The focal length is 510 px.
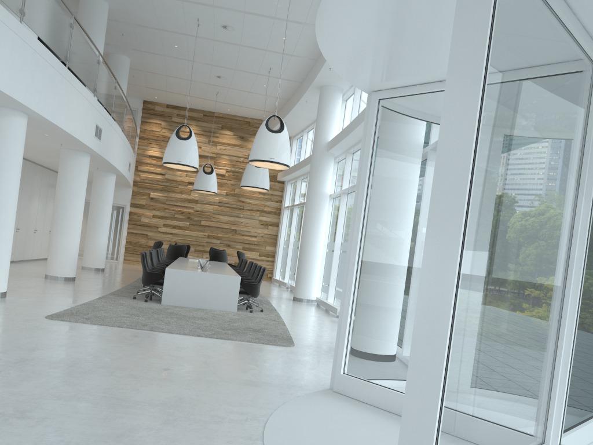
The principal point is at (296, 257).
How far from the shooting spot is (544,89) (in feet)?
6.90

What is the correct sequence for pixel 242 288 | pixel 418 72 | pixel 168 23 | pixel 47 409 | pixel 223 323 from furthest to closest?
1. pixel 168 23
2. pixel 242 288
3. pixel 223 323
4. pixel 418 72
5. pixel 47 409

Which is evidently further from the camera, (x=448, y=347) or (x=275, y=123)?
(x=275, y=123)

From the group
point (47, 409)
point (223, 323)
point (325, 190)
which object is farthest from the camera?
point (325, 190)

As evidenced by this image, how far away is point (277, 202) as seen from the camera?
2178 cm

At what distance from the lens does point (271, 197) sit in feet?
71.3

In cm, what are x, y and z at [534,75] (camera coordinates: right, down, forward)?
(99, -76, 213)

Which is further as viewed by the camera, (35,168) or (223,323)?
(35,168)

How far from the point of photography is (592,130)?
201 centimetres

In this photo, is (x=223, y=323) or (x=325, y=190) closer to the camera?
(x=223, y=323)

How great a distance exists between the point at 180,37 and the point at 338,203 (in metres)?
6.22

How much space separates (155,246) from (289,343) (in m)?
11.5

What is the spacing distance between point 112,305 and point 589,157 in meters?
8.61

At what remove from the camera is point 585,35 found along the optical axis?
2.04 m

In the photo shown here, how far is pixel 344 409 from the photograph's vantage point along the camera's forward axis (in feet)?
15.6

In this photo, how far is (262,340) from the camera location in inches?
300

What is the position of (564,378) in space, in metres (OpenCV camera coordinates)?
(1.05, 0.47, 2.01)

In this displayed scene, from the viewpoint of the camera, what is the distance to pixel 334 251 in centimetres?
1385

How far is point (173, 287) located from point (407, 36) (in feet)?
24.5

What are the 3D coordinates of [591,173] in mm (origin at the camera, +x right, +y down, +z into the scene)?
(1150, -329, 2002)

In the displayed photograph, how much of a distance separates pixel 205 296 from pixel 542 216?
345 inches

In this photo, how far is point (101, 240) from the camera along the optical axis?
52.1ft

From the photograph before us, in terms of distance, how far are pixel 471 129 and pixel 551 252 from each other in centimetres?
63
